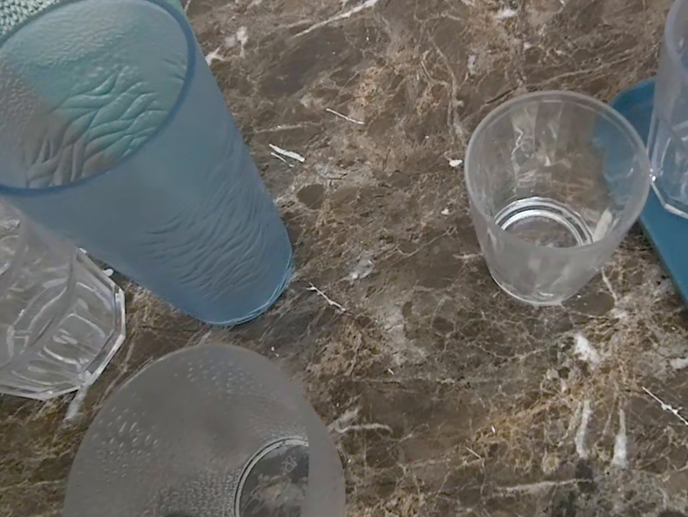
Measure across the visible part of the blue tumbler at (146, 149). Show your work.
Real size ≈ 7.5 cm
Edges: (86, 248), (203, 59)
Size in the image = sqrt((203 - 86)^2 + (248 - 59)^2) = 222 px
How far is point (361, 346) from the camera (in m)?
0.281
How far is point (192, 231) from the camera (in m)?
0.213
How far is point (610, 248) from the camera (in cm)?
23.4
